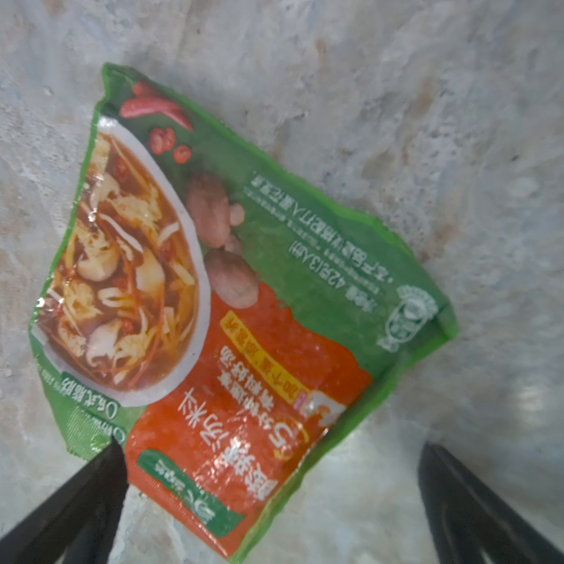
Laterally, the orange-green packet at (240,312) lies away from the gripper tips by 0.9 cm left.
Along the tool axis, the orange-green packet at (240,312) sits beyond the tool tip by 1.5 cm.
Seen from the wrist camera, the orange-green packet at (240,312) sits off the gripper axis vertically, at 4.0 cm up.
